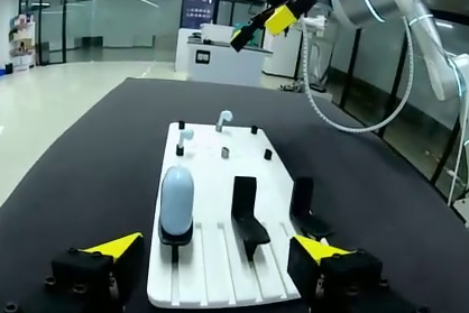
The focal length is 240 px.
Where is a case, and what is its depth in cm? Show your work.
Pixel: (177, 201)
Edges: (174, 245), (178, 165)
Size in pixels = √((178 - 174)² + (245 - 165)²) = 80 px
Physical size ≈ 5.8 cm
Distance = focal length · physical size / size in pixels = 240 · 5.8 / 80 = 17.4 cm
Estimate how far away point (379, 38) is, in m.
2.52
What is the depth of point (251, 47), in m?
2.45
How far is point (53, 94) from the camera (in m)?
2.45
